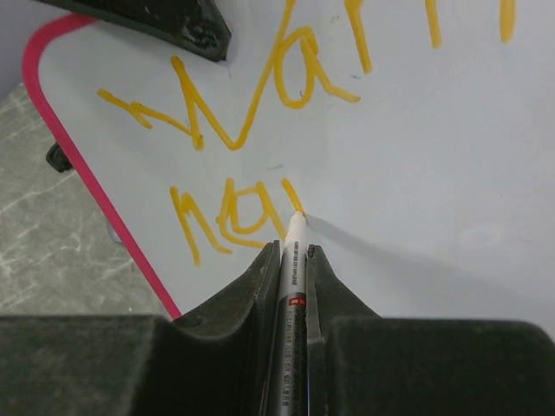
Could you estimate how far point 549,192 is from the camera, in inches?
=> 7.1 inches
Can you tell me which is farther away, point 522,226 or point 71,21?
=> point 522,226
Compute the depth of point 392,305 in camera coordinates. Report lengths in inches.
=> 8.4 inches
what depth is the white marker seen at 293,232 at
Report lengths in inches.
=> 6.3 inches
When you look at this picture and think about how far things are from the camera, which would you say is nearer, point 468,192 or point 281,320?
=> point 281,320
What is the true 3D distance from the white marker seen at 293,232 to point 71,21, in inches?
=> 4.9 inches
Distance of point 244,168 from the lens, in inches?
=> 7.1 inches
